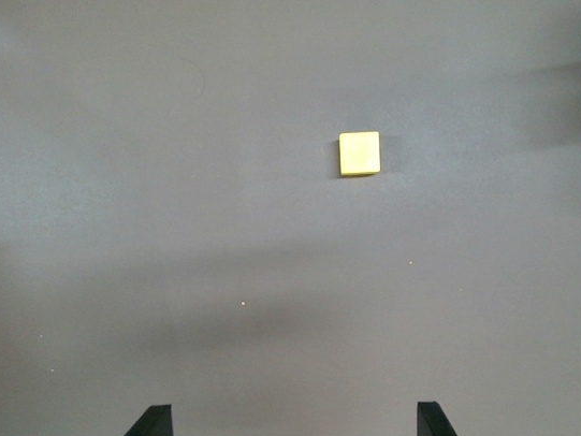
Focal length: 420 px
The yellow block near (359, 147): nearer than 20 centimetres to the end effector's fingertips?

no

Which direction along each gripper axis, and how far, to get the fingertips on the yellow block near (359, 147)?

right by 5.9 centimetres / up by 15.6 centimetres / forward by 36.7 centimetres

